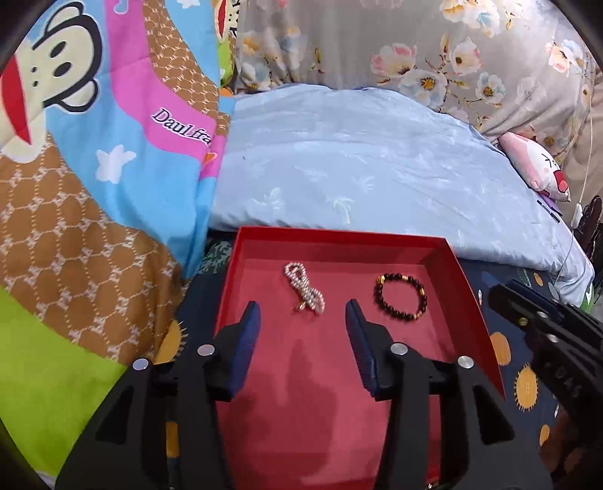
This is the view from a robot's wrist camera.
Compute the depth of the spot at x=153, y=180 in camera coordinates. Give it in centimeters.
23.0 centimeters.
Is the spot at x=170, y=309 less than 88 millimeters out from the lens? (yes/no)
No.
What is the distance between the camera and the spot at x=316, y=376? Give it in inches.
7.0 inches.
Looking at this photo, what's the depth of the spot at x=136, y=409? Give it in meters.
0.042 meters.
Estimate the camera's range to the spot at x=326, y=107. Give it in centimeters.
63.8 centimeters.
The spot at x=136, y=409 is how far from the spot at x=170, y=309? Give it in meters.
0.178 meters.
